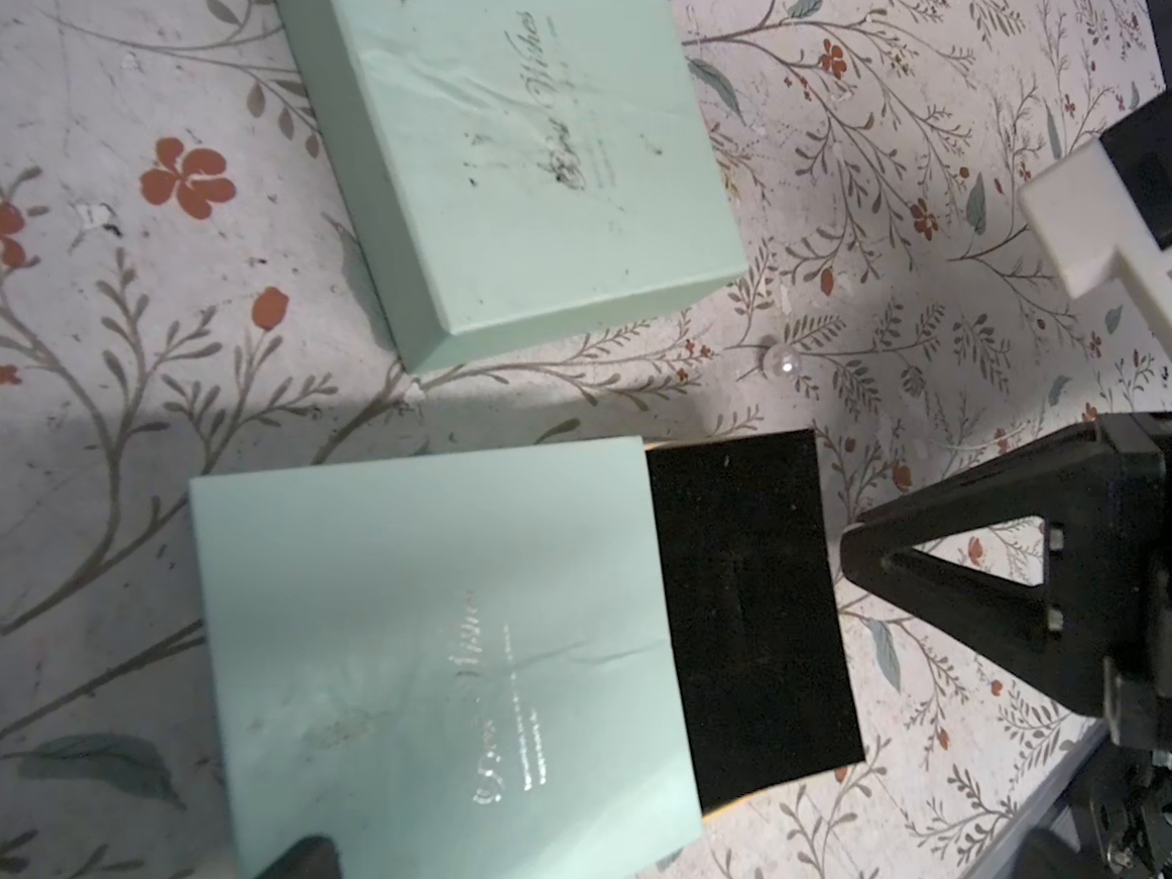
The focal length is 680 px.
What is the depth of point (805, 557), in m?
0.18
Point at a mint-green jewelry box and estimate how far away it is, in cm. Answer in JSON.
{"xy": [473, 14], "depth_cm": 15.2}
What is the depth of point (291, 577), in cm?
11.6
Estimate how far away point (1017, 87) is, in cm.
37.9
